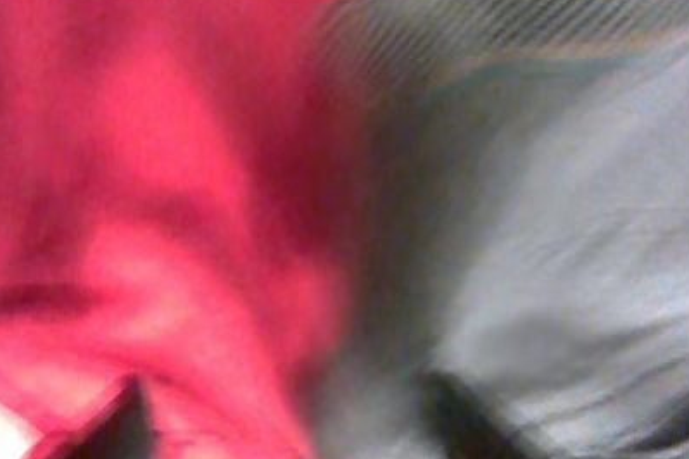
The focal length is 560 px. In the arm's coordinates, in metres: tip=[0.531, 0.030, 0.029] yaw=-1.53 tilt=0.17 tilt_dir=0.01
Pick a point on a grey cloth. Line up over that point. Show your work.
Grey cloth: at (600, 73)
Spot straight below the gripper: (295, 327)
Error right in the image ≈ 0.062 m
Error up in the image ≈ 0.054 m
Image right, in the arm's axes = (cos(yaw), sin(yaw)) = (cos(-1.53), sin(-1.53)) = (0.041, -0.999)
Image up, in the arm's axes = (-sin(yaw), cos(yaw)) = (0.999, 0.041)
Move = error right * image right + error up * image up = 0.062 * (0.041, -0.999) + 0.054 * (0.999, 0.041) = (0.056, -0.060) m
New position = tip + move = (0.531, 0.030) + (0.056, -0.060) = (0.587, -0.030) m
Length of the move = sqrt(0.056^2 + (-0.060)^2) = 0.082 m
Lined up to begin with (within 0.02 m)? 0.082 >= 0.02, so no
